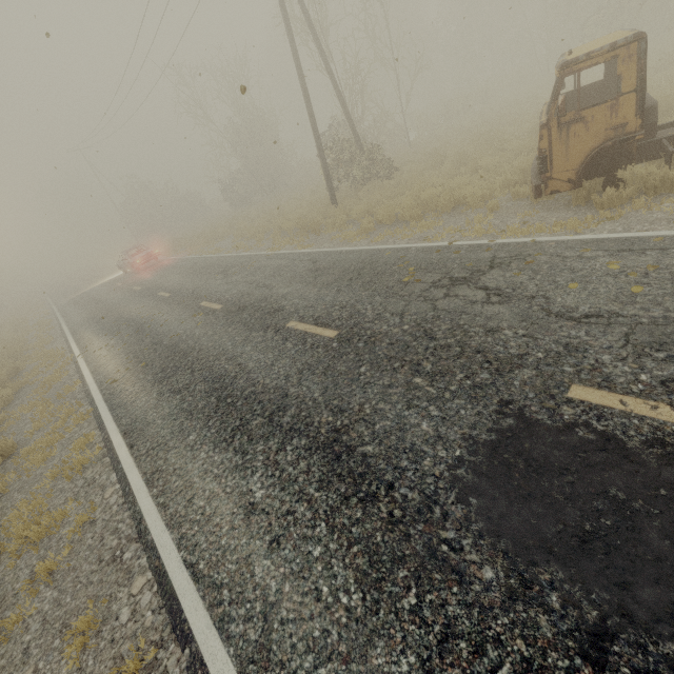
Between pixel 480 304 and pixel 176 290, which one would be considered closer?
pixel 480 304

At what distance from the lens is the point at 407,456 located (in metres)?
3.40

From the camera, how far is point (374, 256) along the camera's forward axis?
848 centimetres

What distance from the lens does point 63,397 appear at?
29.8 feet

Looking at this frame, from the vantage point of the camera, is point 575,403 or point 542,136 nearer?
point 575,403

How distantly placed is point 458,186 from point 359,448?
9534mm

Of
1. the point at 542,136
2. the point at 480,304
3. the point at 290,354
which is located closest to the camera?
the point at 480,304

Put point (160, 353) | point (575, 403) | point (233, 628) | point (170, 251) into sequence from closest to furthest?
point (233, 628), point (575, 403), point (160, 353), point (170, 251)

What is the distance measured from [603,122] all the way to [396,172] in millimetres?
10629

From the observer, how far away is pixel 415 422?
3.69 m

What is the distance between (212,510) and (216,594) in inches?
36.5

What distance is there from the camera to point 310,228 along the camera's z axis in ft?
42.2

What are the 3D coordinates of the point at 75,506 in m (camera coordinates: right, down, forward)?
(-4.06, 2.62, 5.22)

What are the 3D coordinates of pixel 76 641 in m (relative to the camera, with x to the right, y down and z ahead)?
(-2.58, 3.02, 3.34)

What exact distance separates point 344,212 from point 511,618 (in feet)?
41.6

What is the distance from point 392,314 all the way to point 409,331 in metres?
0.68

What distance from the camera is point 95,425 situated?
7.06 meters

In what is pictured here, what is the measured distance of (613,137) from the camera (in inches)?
241

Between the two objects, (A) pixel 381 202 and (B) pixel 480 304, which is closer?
(B) pixel 480 304

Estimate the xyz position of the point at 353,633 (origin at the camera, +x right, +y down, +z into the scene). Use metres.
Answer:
(0.12, 2.15, 2.45)

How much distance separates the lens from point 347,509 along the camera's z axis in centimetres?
322
